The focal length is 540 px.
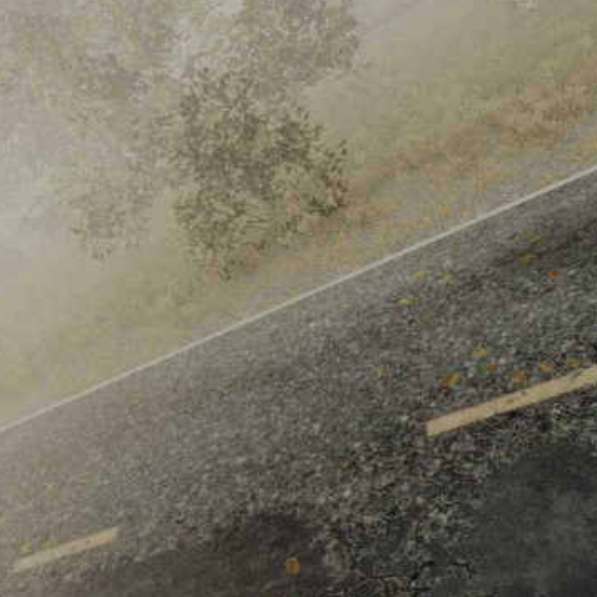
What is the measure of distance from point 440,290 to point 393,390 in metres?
1.66

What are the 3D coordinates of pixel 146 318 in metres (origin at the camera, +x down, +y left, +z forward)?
(0.42, 3.22, 11.33)

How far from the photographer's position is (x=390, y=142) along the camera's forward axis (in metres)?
12.3

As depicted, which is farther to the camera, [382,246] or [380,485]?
[382,246]

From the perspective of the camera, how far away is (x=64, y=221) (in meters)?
20.5

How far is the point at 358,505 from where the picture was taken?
4495mm

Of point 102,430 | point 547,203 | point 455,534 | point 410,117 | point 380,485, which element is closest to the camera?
point 455,534

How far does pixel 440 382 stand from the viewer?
16.9 ft

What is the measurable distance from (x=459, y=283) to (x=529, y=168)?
3164 millimetres

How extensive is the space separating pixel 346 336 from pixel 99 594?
3.78 m

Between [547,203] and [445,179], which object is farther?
[445,179]

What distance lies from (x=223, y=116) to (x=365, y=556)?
728 cm

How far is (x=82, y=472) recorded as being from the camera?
722cm

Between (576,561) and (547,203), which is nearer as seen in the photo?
(576,561)

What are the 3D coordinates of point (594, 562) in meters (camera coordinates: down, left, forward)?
(1.62, -1.82, 3.29)

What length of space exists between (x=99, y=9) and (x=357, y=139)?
665 cm

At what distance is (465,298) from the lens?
6059mm

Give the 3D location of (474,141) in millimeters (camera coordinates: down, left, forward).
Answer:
(-2896, -3231, 9833)

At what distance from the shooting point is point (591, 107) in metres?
8.70

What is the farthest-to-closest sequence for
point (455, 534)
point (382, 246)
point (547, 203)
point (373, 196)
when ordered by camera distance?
1. point (373, 196)
2. point (382, 246)
3. point (547, 203)
4. point (455, 534)

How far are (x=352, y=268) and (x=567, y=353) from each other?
431 cm

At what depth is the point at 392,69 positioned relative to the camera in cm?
1812

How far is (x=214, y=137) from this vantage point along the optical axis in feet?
31.9
